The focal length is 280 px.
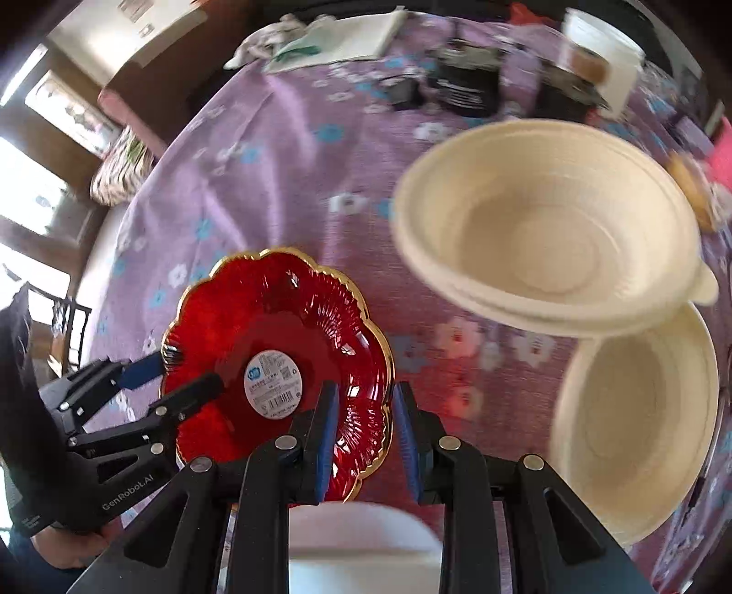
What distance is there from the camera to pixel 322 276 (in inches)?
5.69

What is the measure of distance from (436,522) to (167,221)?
34.9 centimetres

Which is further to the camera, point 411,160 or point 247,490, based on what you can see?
point 411,160

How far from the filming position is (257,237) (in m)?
0.188

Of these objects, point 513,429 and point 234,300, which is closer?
point 513,429

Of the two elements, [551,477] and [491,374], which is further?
[491,374]

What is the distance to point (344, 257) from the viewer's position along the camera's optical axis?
0.569 ft

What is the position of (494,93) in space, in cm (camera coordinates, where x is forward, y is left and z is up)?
(15.5, -10.7, 17.9)

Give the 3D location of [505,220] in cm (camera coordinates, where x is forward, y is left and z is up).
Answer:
(14.7, -8.7, 5.7)

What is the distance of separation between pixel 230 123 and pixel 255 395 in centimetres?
31.0

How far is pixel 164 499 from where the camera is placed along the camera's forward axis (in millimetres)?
49

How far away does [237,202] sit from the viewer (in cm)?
20.7

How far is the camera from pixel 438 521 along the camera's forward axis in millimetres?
127

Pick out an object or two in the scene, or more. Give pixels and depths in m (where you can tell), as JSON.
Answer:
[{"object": "cream bowl", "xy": [549, 224], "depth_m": 0.138}, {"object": "white dish", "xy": [362, 535]}]

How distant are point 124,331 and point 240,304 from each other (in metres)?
0.176

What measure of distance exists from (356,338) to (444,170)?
10.4 centimetres

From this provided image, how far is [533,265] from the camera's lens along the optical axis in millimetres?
143

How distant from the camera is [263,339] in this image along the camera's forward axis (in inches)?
6.80
